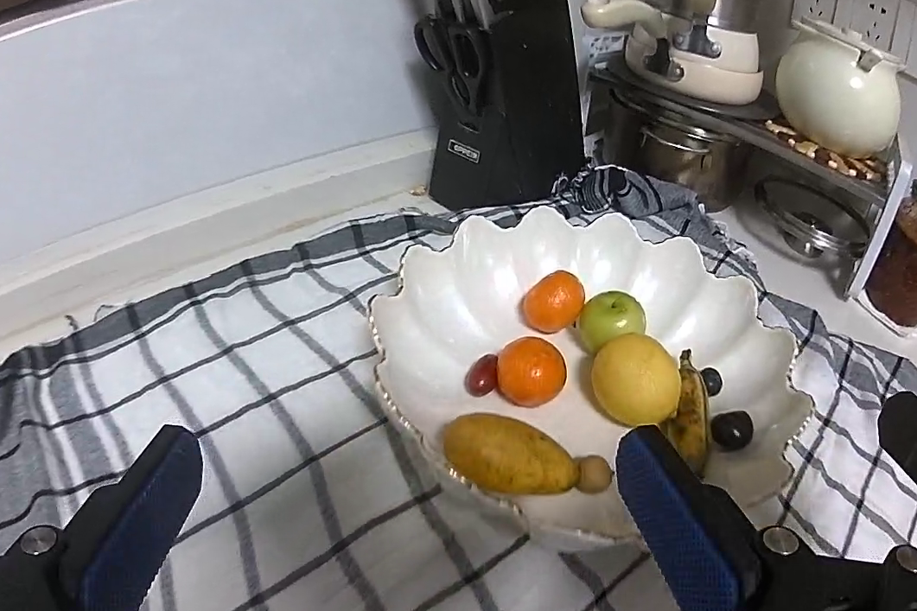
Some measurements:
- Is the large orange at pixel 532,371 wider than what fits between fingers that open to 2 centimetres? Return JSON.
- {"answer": true}
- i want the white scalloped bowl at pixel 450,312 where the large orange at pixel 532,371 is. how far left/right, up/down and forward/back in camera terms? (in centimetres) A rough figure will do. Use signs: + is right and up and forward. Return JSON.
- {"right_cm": 5, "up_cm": -3, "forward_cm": -7}
